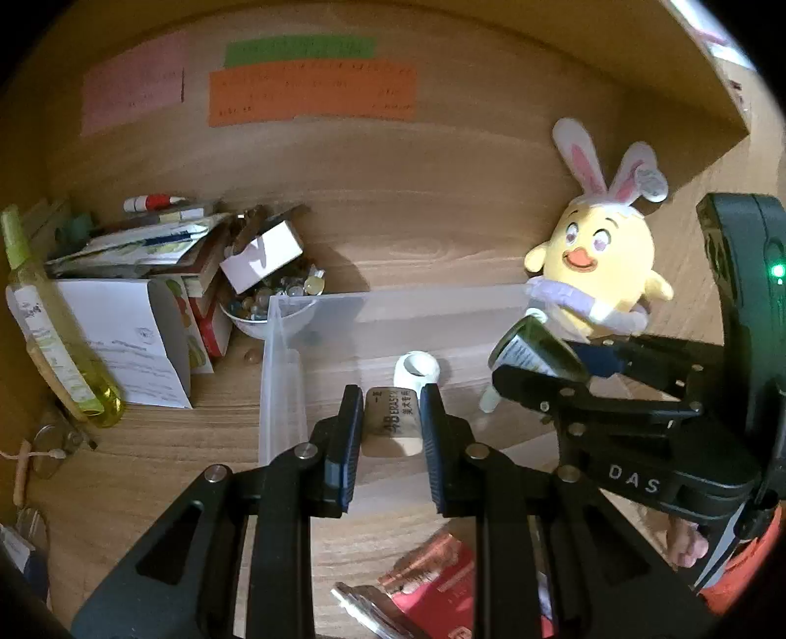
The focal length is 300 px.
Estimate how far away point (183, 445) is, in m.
0.191
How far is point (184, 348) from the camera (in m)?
0.221
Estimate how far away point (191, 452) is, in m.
0.188
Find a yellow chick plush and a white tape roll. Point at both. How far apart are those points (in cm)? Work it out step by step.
Yellow chick plush: pixel (599, 251), depth ≈ 27.4 cm
White tape roll: pixel (418, 367), depth ≈ 25.6 cm
Difference across the image ≈ 23.7 cm
Depth difference = 27.4 - 25.6 = 1.8 cm
Distance = √(difference across the image² + depth difference²) = √(23.7² + 1.8²) = 23.8 cm
